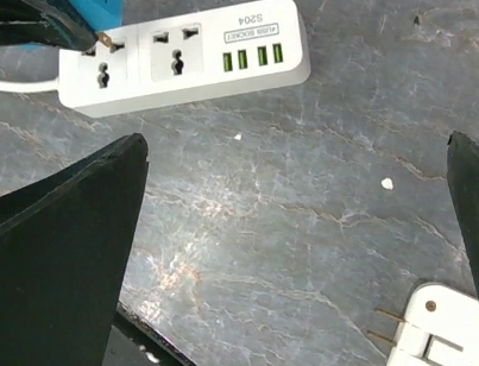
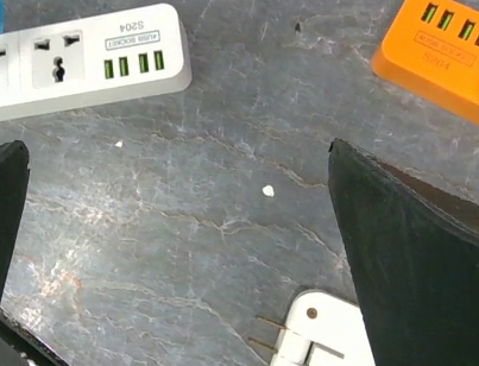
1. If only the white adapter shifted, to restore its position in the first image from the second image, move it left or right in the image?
Right.
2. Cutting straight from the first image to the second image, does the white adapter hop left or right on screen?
Left.
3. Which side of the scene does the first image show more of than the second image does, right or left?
Left.
